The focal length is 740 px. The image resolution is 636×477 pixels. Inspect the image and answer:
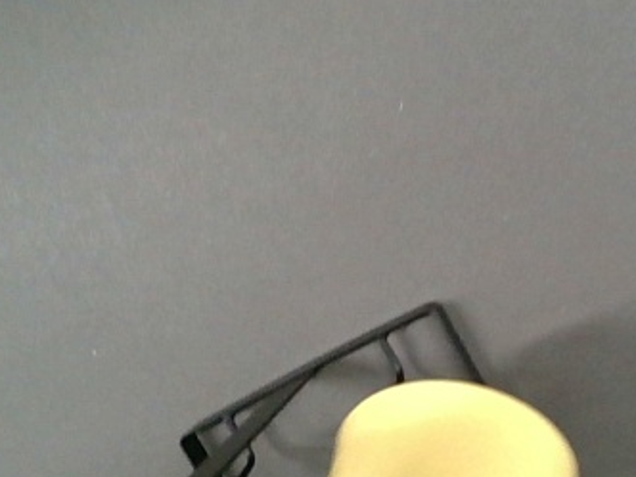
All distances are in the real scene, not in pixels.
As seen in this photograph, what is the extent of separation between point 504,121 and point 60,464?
0.259m

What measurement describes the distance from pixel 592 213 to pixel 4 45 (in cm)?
25.4

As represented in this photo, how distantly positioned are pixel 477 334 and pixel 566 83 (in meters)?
0.105

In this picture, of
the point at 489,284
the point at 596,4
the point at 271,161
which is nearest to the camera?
the point at 596,4

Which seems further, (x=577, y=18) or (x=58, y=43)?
(x=58, y=43)

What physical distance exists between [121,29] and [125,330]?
0.128 m

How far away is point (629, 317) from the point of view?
0.278 meters

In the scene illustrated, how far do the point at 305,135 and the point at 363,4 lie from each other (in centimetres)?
5.5

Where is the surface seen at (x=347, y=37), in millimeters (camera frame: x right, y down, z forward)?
(12, -78, 297)

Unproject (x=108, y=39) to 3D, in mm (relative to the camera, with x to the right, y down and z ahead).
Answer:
(-84, -81, 327)

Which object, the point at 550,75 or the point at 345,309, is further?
the point at 345,309

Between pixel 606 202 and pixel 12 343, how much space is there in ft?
0.892

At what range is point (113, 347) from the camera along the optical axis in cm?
34.8

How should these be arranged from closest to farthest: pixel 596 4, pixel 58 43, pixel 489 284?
pixel 596 4
pixel 489 284
pixel 58 43

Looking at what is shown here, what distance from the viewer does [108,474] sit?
358 mm

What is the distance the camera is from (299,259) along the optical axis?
1.036 feet

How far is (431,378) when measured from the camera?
30.5 cm

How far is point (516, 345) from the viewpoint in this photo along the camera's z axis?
293 millimetres

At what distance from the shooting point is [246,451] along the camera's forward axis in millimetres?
333

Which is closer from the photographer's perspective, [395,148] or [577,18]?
[577,18]

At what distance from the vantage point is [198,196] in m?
0.325

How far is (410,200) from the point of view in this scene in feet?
0.979

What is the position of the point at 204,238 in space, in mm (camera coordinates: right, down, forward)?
(-47, 1, 327)
